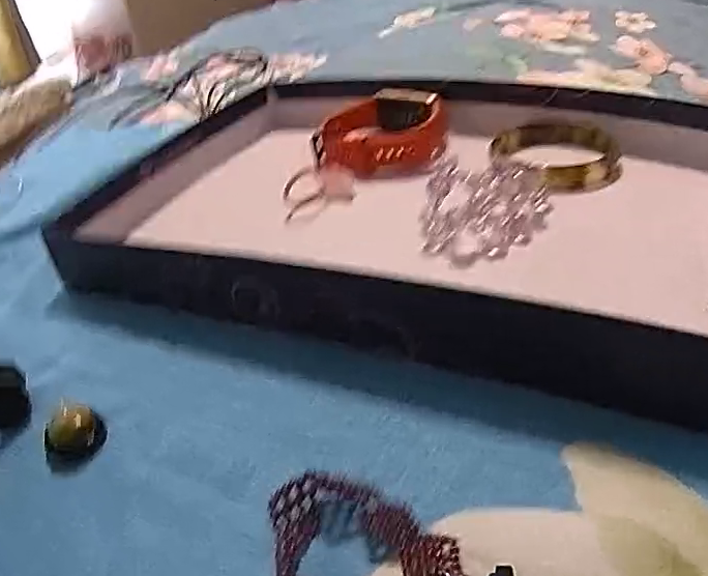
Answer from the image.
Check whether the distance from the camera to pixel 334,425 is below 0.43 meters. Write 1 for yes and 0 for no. 1
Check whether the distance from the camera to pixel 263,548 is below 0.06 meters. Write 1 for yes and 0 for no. 0
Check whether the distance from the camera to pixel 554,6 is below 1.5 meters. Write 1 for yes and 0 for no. 1
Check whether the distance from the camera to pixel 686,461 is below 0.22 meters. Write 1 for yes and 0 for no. 1
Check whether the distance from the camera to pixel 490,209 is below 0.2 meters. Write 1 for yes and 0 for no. 0
